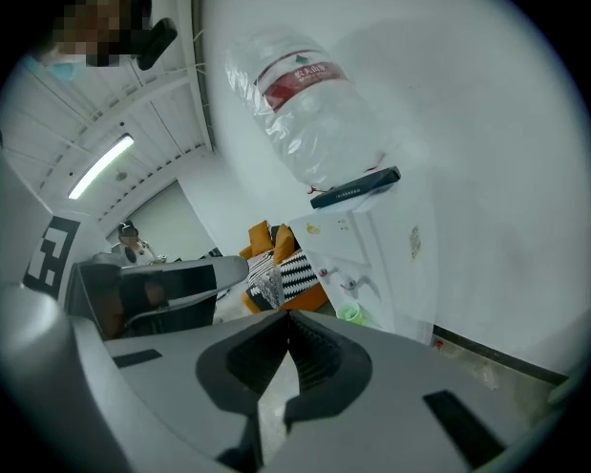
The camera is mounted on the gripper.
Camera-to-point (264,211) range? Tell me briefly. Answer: Close to 2.09 m.
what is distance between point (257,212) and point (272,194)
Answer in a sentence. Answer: That's roughly 1.22 m.
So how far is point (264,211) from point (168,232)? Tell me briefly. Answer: approx 2.41 m
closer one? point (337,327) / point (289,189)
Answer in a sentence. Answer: That's point (337,327).
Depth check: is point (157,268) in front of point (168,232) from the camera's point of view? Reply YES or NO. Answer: YES
